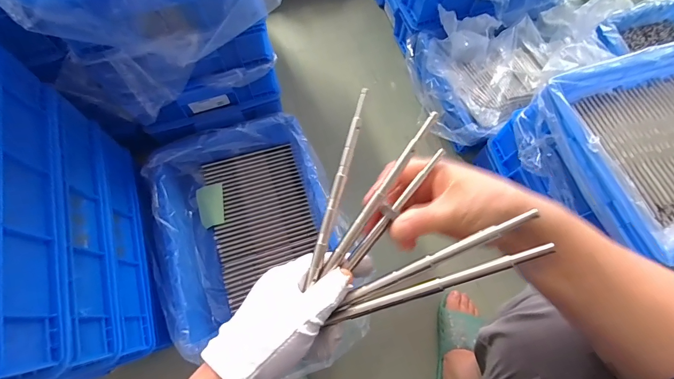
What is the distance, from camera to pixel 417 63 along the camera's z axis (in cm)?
84.9

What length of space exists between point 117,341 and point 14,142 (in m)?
0.297

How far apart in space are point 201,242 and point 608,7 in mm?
1051

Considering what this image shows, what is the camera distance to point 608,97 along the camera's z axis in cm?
58.5

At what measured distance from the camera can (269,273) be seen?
262 millimetres

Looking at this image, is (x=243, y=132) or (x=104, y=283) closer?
(x=104, y=283)

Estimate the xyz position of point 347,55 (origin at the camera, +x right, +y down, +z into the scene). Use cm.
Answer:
(2.9, -37.3, 92.8)

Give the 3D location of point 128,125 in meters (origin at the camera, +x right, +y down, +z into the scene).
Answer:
(-0.433, -0.133, 0.694)

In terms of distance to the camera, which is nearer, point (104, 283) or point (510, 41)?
point (104, 283)

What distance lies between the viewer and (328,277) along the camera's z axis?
0.252m

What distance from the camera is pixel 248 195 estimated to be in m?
0.749

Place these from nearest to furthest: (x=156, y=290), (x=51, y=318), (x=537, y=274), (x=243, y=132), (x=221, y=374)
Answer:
(x=221, y=374)
(x=537, y=274)
(x=51, y=318)
(x=156, y=290)
(x=243, y=132)

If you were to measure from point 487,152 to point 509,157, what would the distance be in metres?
0.055

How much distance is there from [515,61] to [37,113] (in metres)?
0.904

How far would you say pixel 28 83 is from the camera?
445mm

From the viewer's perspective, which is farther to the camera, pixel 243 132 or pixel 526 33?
pixel 526 33

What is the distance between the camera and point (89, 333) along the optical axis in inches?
17.30

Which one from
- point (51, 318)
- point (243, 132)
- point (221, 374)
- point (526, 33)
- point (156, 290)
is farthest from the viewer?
point (526, 33)

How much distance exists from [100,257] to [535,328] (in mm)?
583

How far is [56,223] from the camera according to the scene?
42.9cm

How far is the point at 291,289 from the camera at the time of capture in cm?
25.2

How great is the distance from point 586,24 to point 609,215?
1.820 feet

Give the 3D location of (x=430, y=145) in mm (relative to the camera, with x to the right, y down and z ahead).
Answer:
(229, -108, 817)
